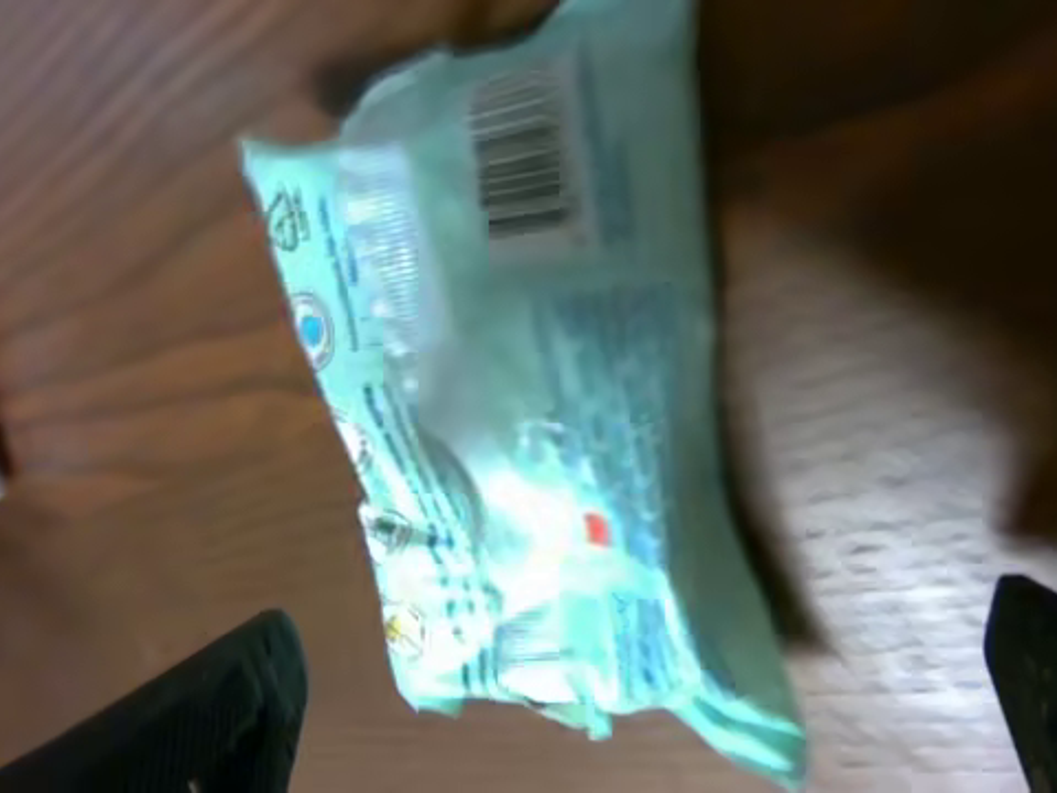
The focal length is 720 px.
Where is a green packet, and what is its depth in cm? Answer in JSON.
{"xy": [489, 239], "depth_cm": 9.9}
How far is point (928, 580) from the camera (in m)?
0.115
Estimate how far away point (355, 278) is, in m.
0.108
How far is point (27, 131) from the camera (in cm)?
18.5
